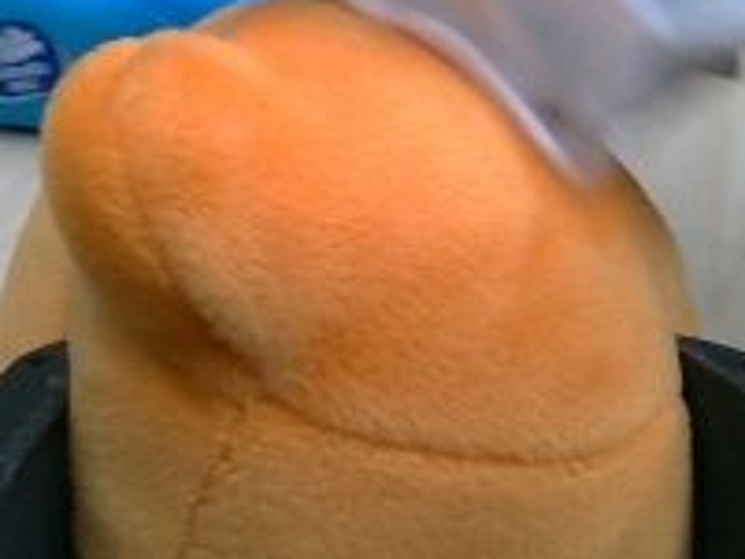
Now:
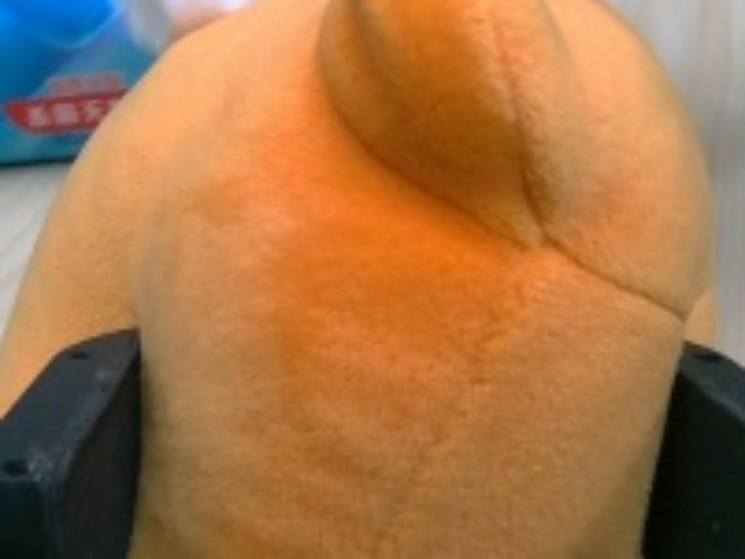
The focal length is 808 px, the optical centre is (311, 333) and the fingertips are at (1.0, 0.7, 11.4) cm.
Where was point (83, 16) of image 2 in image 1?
[204, 9]
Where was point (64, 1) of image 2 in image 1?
out of view
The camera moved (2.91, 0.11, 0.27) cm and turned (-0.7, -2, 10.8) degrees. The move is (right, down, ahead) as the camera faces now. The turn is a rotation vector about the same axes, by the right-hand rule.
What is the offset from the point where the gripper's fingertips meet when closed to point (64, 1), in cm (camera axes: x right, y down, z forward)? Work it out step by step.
In image 1: out of view, so can't triangulate
Estimated depth ≈ 25.9 cm
Right of the camera = (x - centre x) * depth / focal length = (64 - 311) * 25.9 / 808 = -7.9 cm
Down from the camera = (y - centre y) * depth / focal length = (1 - 333) * 25.9 / 808 = -10.6 cm
Offset = (right, down, depth) - fingertips = (-7.9, -10.6, 25.9) - (1.0, 0.7, 11.4) = (-8.9, -11.3, 14.5) cm
Between the fingers? no
